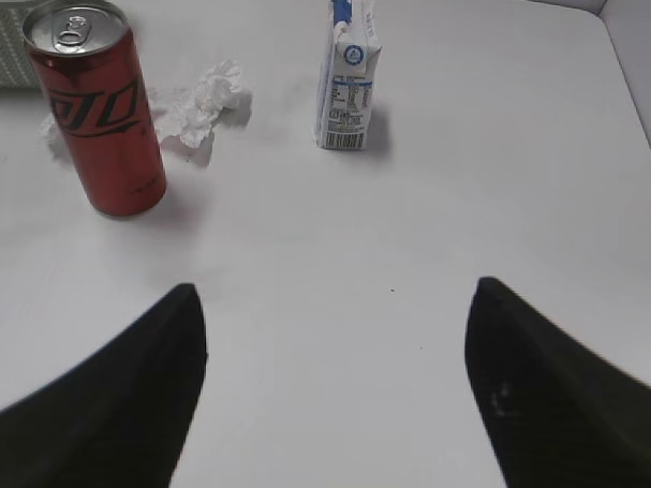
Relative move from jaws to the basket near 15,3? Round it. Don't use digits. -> left twenty-two centimetres, then up five centimetres, then forward thirty centimetres
